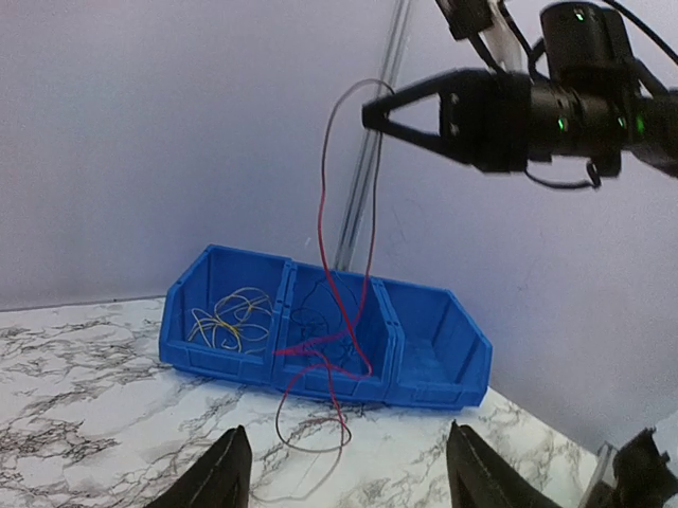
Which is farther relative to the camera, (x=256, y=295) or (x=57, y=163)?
(x=256, y=295)

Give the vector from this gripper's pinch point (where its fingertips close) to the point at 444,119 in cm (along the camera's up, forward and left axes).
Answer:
(14.8, 12.7, -6.5)

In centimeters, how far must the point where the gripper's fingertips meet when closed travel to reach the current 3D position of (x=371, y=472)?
33.3

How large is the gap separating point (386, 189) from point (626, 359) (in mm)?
616

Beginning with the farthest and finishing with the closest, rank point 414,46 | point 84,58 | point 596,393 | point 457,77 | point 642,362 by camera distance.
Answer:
point 414,46, point 596,393, point 642,362, point 84,58, point 457,77

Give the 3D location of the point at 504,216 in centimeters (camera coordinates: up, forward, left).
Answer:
(8.2, 60.8, -29.1)

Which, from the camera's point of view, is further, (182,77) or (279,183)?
(279,183)

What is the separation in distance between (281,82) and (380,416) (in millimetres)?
615

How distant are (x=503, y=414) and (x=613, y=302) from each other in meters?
0.257

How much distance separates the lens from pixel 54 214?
1.479 ft

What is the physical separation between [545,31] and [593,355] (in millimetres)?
507

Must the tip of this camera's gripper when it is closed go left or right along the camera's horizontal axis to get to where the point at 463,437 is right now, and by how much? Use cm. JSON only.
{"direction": "right", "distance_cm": 2.9}

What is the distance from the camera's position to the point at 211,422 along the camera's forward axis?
1.240 feet

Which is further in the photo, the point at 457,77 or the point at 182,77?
the point at 182,77

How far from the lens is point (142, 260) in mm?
590

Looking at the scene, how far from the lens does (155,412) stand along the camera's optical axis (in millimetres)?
364

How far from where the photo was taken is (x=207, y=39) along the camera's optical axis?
50.6cm

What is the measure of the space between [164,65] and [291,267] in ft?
1.354

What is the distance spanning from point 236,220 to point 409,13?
2.087ft

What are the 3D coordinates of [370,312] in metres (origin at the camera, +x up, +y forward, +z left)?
(-0.085, 0.582, -0.040)

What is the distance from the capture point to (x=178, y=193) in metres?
0.592

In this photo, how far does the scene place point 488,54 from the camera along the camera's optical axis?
0.656 feet

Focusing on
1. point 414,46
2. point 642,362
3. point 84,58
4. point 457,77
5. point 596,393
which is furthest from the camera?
point 414,46

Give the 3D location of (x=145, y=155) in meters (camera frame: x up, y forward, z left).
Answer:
(0.180, 0.525, 0.340)

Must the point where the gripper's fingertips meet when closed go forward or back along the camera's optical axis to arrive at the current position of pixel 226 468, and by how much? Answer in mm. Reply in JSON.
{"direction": "back", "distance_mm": 19}

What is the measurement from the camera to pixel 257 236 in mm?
742

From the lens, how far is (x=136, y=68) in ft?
1.485
